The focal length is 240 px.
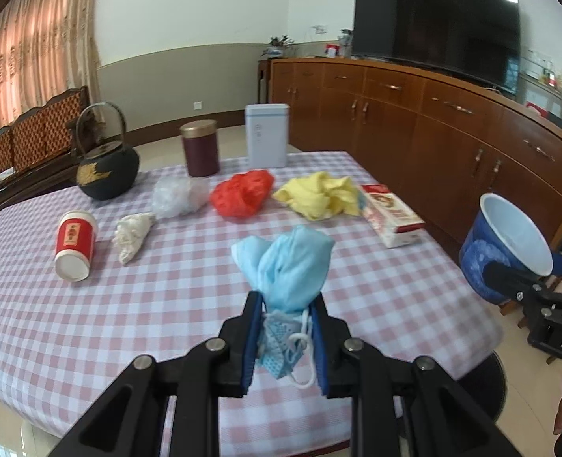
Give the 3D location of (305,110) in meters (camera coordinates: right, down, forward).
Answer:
(0.177, -0.883, 1.645)

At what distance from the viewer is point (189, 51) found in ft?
5.952

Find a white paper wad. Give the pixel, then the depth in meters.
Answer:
[133, 235], 0.267 meters

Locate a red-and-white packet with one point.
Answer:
[393,215]

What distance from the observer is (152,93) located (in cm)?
192.1

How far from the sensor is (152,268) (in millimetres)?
256

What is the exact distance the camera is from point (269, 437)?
0.412 feet

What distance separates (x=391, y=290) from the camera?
0.234 m

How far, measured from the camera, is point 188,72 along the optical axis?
6.421ft

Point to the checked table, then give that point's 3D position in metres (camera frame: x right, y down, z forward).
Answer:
(113,324), at (-0.174, 0.097, 0.190)

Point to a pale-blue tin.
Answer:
(267, 136)

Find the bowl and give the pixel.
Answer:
(503, 245)

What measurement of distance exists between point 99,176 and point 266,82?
225.4 centimetres

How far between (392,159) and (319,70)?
810mm

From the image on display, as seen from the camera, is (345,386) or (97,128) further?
(97,128)

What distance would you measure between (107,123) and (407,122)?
102.97 inches

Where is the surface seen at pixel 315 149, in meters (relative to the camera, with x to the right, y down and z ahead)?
(0.252, -0.575, 1.687)

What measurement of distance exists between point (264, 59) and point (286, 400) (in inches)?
110.65

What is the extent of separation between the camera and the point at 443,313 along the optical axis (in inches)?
8.04

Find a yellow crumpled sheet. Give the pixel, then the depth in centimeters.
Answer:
[318,196], 30.0 centimeters

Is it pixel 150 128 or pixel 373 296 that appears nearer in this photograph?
pixel 373 296

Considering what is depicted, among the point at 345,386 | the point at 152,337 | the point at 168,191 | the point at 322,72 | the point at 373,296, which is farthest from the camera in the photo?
the point at 322,72

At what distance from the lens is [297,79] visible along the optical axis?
159.3cm
